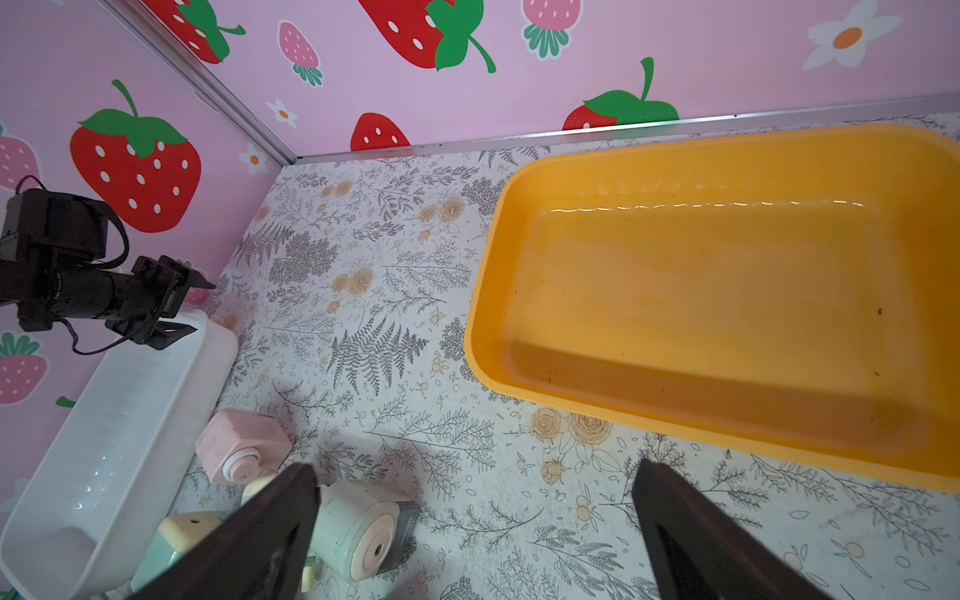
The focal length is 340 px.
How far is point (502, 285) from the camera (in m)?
0.383
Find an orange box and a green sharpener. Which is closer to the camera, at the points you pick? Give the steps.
Orange box: pixel (727, 291), depth ≈ 31.9 cm
Green sharpener: pixel (358, 529), depth ≈ 27.0 cm
Comparison: 27.0 < 31.9
Closer: green sharpener
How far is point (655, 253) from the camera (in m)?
0.359
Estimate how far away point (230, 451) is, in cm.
36.9
